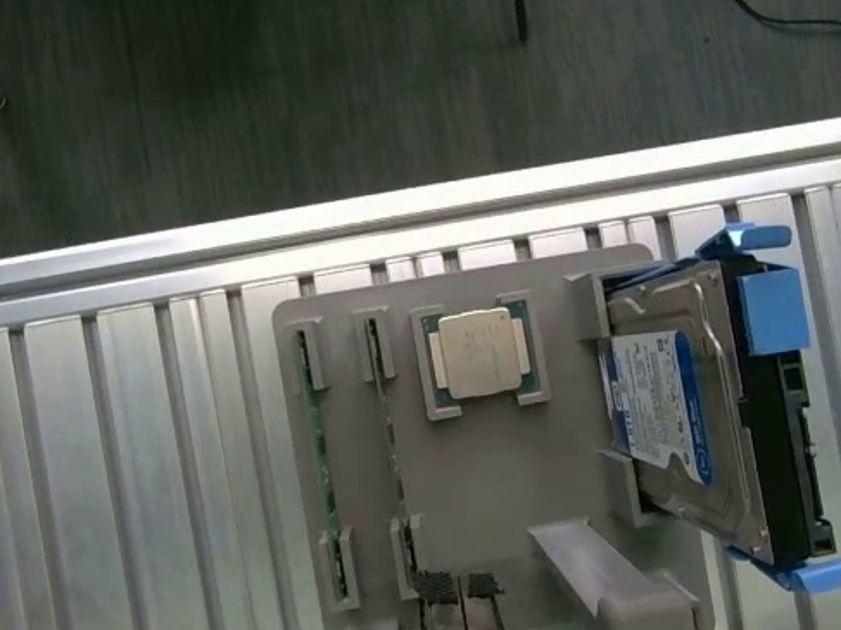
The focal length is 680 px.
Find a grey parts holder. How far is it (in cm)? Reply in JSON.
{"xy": [475, 489], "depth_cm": 36.1}
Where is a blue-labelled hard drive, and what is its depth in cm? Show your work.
Position in the image: (682, 413)
Edges: (694, 257), (729, 545)
Apparent span = √((729 - 694)² + (545 - 257)²) = 290 px
Actual span ≈ 10.4 cm
Distance = focal length · actual span / apparent span = 680 · 10.4 / 290 = 24.4 cm
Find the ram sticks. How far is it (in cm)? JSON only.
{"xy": [322, 453], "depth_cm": 35.5}
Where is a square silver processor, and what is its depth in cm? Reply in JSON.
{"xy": [475, 351], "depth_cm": 35.1}
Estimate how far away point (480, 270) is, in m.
0.368
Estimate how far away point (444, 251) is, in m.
0.376
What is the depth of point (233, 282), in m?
0.370
